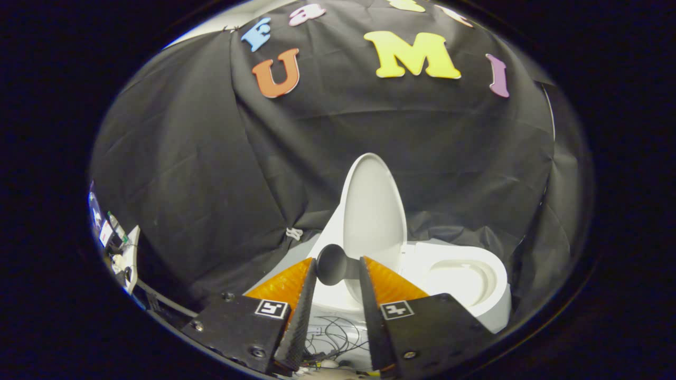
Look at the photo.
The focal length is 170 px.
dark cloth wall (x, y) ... [200, 174]
